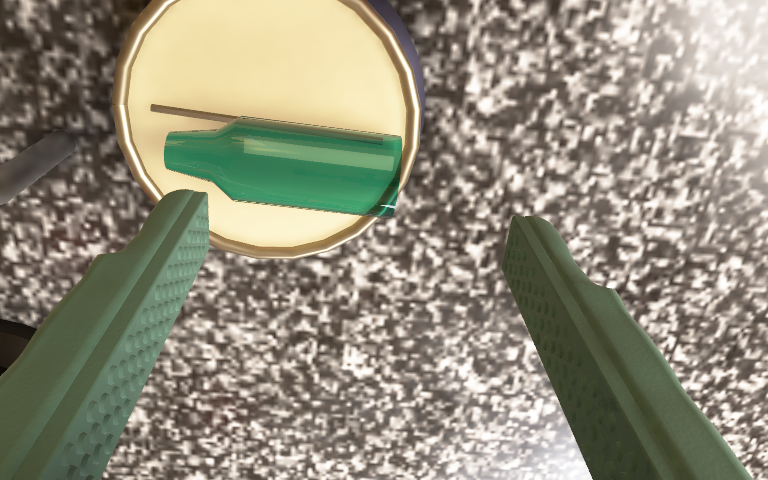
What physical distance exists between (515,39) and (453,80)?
1.26 inches

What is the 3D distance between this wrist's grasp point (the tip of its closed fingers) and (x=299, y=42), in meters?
0.10

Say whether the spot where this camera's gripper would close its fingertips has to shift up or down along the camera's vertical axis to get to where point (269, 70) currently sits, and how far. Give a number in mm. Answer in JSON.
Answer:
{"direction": "up", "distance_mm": 62}

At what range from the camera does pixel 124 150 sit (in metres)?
0.24

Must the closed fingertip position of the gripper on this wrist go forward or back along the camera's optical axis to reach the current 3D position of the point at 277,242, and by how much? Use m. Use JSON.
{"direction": "forward", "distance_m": 0.097}

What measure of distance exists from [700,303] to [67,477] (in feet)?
1.10

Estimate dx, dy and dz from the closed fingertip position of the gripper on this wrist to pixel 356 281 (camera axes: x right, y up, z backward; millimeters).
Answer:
(-8, -24, -158)

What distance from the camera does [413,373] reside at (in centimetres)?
35.4

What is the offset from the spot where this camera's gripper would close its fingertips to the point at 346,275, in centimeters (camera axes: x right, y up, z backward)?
(-1.3, -2.1, -15.6)

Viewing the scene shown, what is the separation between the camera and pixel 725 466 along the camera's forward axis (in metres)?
0.09

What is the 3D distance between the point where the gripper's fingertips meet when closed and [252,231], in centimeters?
10.7

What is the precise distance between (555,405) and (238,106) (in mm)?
254

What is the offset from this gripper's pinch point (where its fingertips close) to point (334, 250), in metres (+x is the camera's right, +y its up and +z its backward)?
(-0.019, -0.008, -0.149)

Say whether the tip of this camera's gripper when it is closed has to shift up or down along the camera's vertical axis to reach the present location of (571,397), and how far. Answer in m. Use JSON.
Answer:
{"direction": "down", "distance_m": 0.032}

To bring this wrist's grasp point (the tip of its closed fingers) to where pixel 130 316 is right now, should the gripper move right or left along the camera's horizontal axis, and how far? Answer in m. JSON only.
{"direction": "left", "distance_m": 0.038}

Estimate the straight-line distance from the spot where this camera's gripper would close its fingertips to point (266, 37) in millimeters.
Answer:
101

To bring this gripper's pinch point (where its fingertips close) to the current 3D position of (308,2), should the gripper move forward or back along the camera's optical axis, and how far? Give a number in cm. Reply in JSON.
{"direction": "forward", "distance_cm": 5.5}

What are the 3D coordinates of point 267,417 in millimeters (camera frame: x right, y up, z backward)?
(-69, -105, -365)

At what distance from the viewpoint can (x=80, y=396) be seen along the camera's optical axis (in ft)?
0.29

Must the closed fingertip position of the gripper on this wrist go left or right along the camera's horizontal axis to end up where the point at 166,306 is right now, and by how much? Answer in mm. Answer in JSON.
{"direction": "left", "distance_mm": 38}
